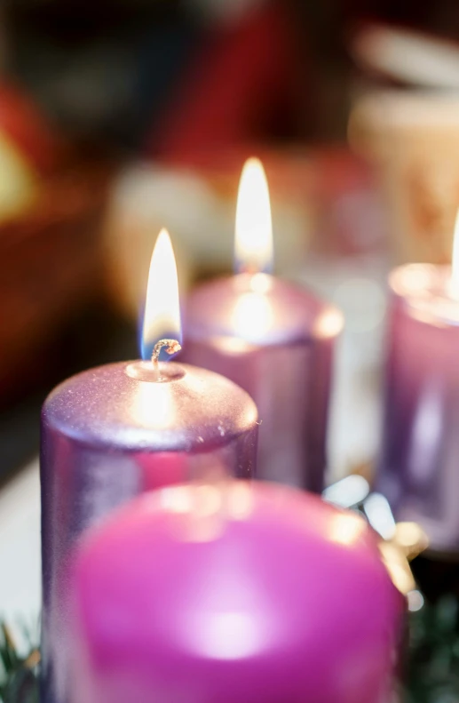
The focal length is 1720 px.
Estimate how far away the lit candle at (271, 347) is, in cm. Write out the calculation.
Opposite edges: (250, 159), (319, 492)
Physical size ~ 10.6 cm
Apparent size = sqrt((319 - 250)**2 + (492 - 159)**2) = 340 px
Depth = focal length * physical size / apparent size = 1720 * 10.6 / 340 = 53.6 cm
